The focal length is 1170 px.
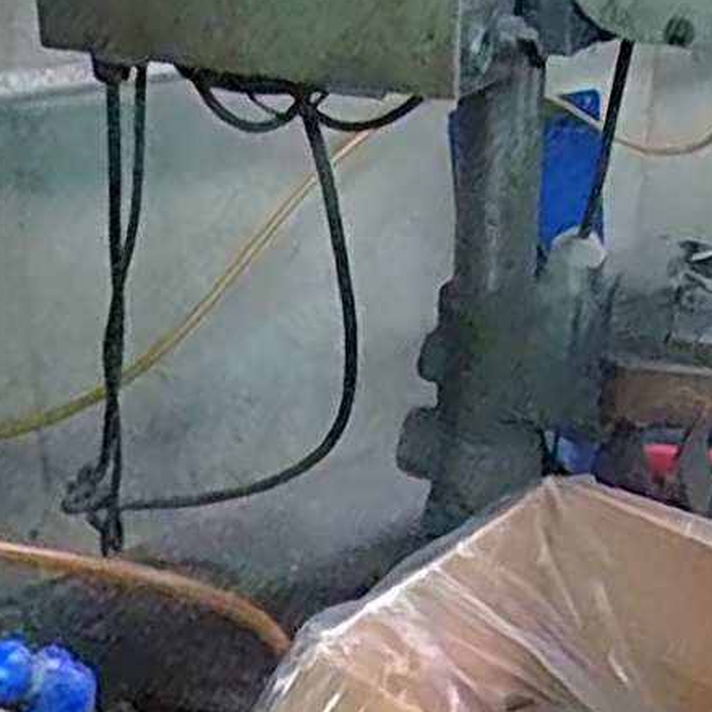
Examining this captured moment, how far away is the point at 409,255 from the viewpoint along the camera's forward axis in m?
1.473

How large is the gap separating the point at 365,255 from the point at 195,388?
0.267 metres

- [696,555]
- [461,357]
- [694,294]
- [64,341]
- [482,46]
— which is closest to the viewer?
[482,46]

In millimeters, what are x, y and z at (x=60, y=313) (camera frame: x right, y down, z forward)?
(-306, -46, 1265)

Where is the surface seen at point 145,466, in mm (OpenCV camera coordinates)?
(-255, 133, 1484)

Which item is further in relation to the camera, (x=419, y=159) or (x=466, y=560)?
(x=419, y=159)

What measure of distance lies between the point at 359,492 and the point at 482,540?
1.446ft

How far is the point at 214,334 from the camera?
4.800 feet

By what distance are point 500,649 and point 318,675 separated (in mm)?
178

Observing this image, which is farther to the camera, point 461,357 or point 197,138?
point 197,138

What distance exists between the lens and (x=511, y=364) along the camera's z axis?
3.273 feet

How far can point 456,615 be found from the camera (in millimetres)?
813

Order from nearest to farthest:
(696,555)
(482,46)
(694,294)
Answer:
1. (482,46)
2. (696,555)
3. (694,294)

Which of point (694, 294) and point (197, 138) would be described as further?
point (197, 138)

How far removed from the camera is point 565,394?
100.8 centimetres

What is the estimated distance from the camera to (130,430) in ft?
4.841

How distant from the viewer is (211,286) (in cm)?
142.9

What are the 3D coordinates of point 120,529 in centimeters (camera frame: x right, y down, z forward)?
(-22.6, 16.7, 118.6)

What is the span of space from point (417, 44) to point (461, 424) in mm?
434

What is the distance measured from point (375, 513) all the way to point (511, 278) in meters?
0.379

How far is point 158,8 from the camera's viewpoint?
0.760m

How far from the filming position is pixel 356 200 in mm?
1431

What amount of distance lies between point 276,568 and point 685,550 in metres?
0.515
